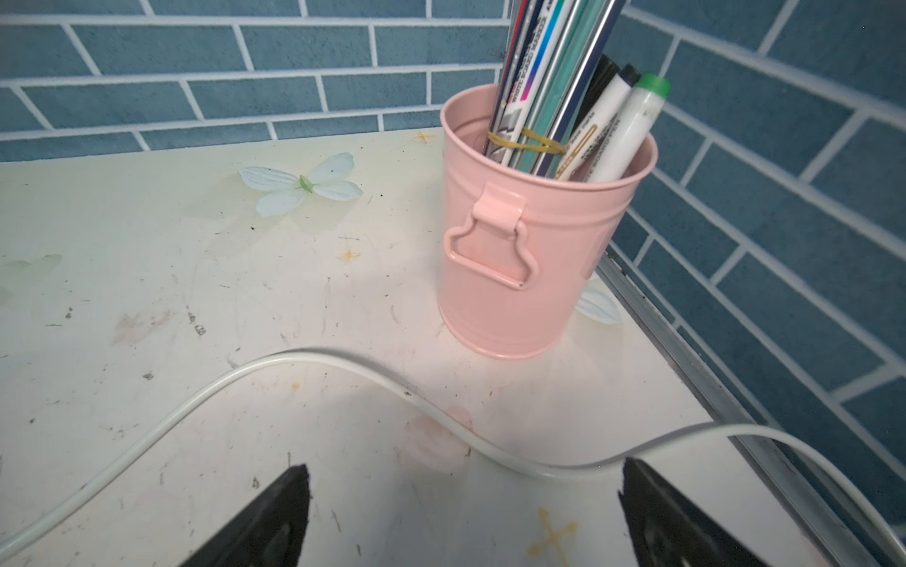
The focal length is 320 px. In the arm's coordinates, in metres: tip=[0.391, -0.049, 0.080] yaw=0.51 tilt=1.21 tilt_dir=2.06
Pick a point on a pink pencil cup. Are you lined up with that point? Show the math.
Pink pencil cup: at (530, 229)
Going straight down, the gripper lands at: (449, 523)
Offset right in the picture: about 0.027 m
Offset up in the picture: about 0.079 m
Picture right, in the arm's axes = (cos(yaw), sin(yaw)) = (cos(0.51), sin(0.51)) = (0.873, 0.488)
Picture up, in the arm's axes = (-sin(yaw), cos(yaw)) = (-0.488, 0.873)
Move = offset right * picture right + offset up * picture up = 0.027 * (0.873, 0.488) + 0.079 * (-0.488, 0.873) = (-0.015, 0.082) m
Target = tip + move = (0.391, -0.049) + (-0.015, 0.082) = (0.376, 0.033) m
Length of the move = sqrt((-0.015)^2 + 0.082^2) = 0.083 m
Lined up (within 0.02 m)? 0.083 >= 0.02, so no
